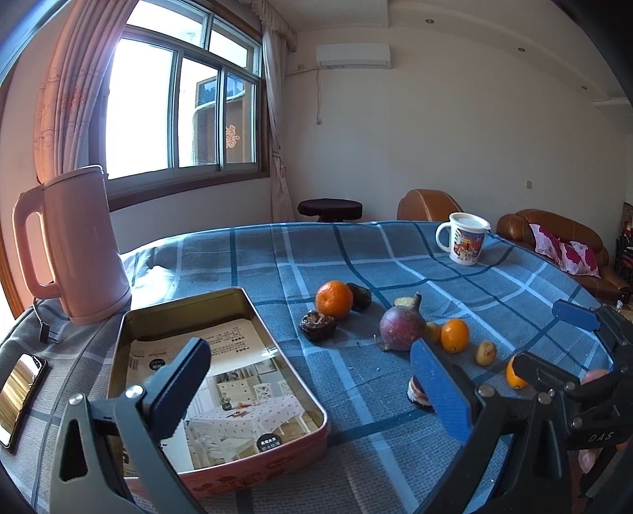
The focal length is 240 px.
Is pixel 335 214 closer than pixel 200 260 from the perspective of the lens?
No

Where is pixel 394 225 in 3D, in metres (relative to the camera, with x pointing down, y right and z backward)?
(-0.102, 0.192, -0.518)

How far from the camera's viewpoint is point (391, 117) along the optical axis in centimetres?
201.1

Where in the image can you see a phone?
(18, 389)

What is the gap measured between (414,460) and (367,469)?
0.119ft

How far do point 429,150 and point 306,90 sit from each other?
146.1cm

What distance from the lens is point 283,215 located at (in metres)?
2.469

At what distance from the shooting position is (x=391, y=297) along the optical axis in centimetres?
34.1

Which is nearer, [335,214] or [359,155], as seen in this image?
[335,214]

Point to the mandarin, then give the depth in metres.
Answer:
(334,299), 0.279 metres

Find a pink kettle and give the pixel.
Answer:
(73, 246)

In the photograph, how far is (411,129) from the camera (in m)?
2.000

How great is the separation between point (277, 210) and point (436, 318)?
2323mm

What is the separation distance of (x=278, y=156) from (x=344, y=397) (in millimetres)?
2475

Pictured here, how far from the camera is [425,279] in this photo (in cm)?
38.1

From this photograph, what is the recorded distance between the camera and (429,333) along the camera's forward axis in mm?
235

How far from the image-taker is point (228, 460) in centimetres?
12.6

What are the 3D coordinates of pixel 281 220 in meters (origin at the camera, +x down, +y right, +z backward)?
(-0.523, -0.289, -2.490)

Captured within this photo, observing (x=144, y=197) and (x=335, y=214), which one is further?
(x=335, y=214)

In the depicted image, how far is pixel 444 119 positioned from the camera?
6.013 feet

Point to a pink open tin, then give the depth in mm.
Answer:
[165,317], 242 mm
